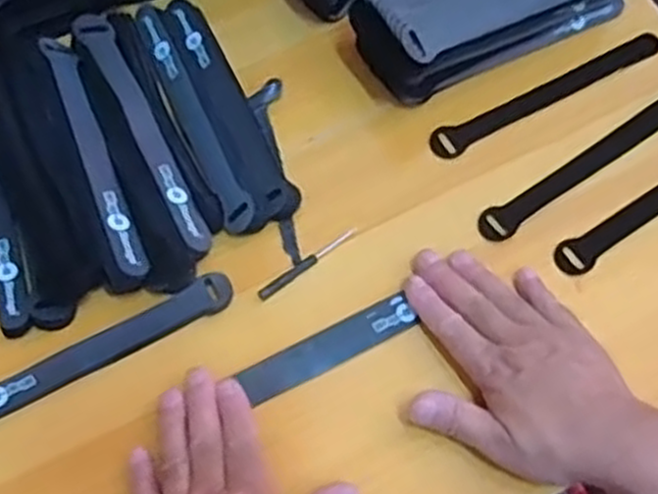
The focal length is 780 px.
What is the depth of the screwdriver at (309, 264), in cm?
52.8
